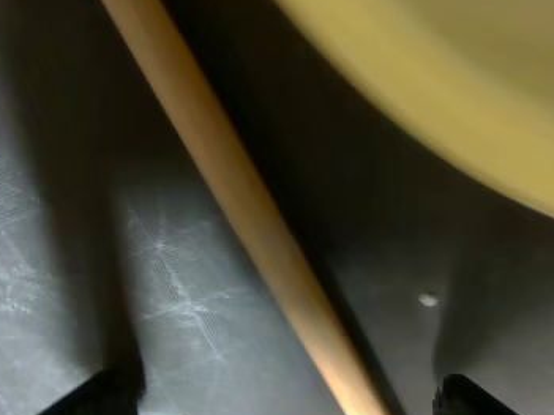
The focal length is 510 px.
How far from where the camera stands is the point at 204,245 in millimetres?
83

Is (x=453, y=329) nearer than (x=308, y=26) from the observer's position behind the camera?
No

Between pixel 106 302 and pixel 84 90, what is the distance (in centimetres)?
3.5

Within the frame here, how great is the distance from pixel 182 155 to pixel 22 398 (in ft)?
0.183

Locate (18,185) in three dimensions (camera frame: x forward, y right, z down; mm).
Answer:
(76, -38, -3)

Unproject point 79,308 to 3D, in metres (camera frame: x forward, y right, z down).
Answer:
(0.086, -0.033, 0.017)

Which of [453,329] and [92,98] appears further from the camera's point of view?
[453,329]

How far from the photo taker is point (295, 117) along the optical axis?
0.251ft

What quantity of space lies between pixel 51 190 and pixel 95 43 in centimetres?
2.3

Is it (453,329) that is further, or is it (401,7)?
(453,329)

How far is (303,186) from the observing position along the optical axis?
8.1cm

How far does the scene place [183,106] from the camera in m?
0.073

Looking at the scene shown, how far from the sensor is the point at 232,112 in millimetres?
76

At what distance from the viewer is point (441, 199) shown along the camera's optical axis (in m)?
0.083

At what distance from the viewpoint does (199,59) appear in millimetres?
73

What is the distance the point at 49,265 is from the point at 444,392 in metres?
0.071

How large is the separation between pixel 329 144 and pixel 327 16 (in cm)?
1.8

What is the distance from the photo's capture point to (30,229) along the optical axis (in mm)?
79

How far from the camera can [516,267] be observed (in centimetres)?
9.0

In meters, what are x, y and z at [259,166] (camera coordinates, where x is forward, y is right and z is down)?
(0.079, -0.003, -0.006)

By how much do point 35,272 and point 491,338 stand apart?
0.268 feet
